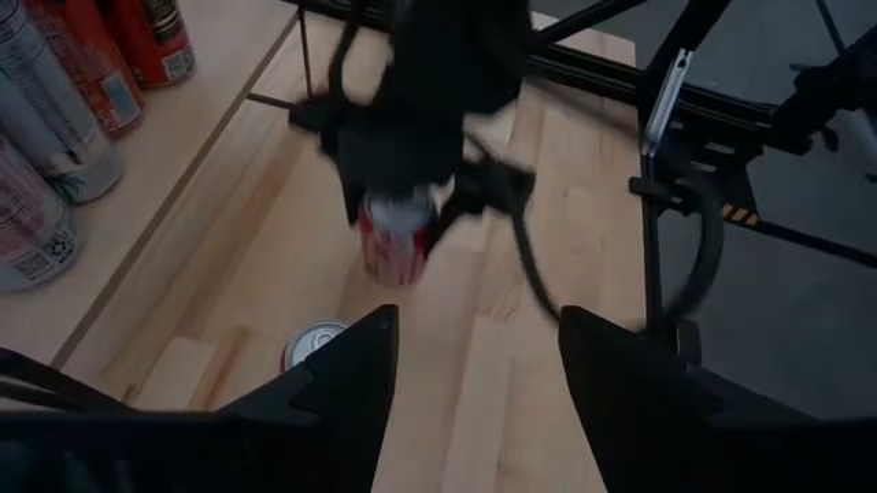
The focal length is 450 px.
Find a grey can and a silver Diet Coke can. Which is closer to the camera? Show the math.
Grey can: pixel (315, 330), depth ≈ 31.1 cm
Silver Diet Coke can: pixel (37, 226), depth ≈ 24.6 cm
Comparison: 24.6 < 31.1
Closer to the camera: silver Diet Coke can
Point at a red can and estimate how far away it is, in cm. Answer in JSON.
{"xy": [398, 219], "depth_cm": 33.0}
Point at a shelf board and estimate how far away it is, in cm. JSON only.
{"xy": [239, 28], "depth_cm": 42.7}
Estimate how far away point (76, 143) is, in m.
0.27
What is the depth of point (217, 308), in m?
0.43
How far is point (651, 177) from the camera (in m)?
0.63
